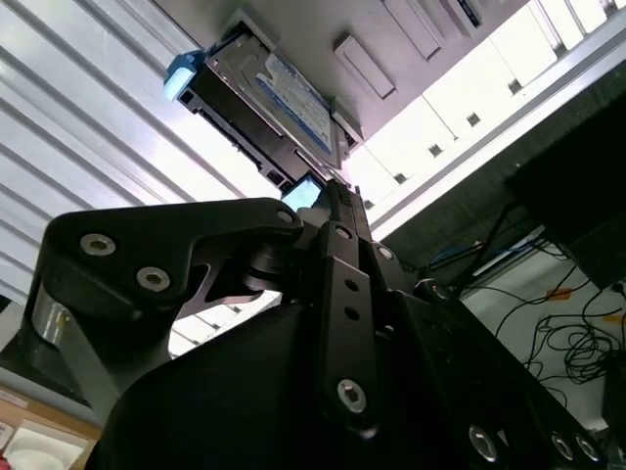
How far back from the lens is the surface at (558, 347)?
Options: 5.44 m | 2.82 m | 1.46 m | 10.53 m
1.46 m

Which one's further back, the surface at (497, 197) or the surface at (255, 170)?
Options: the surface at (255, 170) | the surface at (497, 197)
the surface at (497, 197)

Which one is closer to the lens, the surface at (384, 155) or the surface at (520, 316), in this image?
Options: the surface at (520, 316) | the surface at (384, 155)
the surface at (384, 155)

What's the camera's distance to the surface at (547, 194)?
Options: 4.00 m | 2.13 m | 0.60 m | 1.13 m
1.13 m

